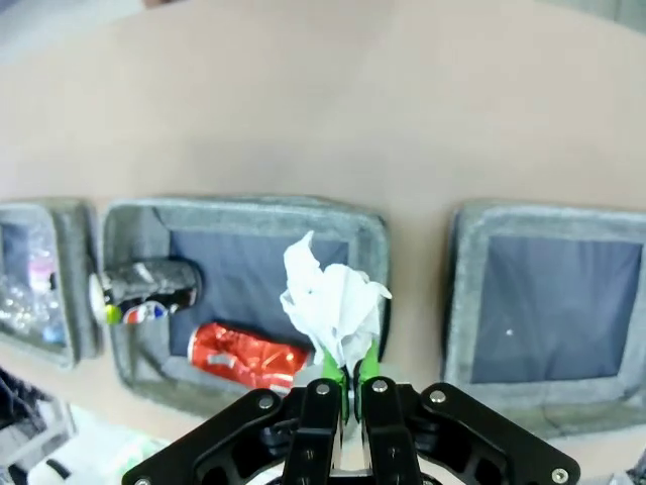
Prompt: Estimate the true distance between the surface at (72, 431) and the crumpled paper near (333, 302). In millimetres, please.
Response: 2389 millimetres

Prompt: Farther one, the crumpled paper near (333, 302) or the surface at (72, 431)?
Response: the surface at (72, 431)

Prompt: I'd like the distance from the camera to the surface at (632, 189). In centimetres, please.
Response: 30.4 centimetres

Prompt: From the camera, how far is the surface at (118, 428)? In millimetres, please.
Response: 641 millimetres

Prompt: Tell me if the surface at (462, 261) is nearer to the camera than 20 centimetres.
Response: nope

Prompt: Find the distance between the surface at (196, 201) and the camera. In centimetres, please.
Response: 31.6 centimetres

